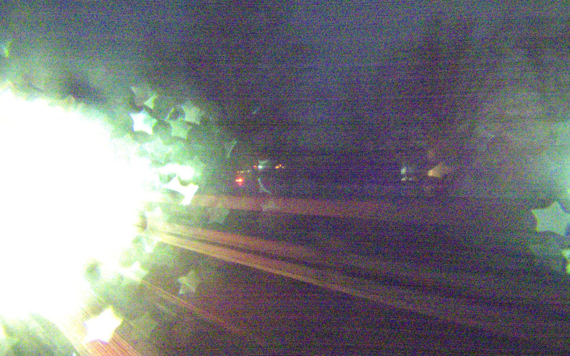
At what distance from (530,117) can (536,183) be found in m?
3.91

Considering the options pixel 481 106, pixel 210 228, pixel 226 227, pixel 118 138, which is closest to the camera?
pixel 210 228

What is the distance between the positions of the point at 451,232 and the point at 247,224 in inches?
556

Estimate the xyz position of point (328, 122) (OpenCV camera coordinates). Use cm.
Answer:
(348, -390, 2160)

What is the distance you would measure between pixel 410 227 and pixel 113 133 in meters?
42.3

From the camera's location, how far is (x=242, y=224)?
15.8 metres

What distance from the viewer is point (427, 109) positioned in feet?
57.0

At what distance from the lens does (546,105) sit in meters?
16.8

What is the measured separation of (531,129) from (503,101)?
314 centimetres

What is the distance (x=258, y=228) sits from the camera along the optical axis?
16.3 m

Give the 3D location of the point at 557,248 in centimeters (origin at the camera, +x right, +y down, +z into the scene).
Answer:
(173, 44, 185)

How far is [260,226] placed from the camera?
18269 millimetres

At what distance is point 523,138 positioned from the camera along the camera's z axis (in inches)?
615

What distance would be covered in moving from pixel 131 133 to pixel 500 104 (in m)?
37.7

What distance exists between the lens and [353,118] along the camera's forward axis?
759 inches

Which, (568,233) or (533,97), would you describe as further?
(533,97)

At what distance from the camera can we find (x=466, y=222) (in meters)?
2.16

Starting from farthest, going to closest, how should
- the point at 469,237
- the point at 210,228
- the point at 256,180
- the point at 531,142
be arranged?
the point at 256,180
the point at 531,142
the point at 210,228
the point at 469,237

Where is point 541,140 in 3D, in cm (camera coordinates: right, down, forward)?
(1547, -214, 1760)

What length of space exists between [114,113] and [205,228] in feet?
78.7

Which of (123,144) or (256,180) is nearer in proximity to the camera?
(256,180)

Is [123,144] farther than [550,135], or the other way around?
[123,144]

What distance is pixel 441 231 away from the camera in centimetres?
227
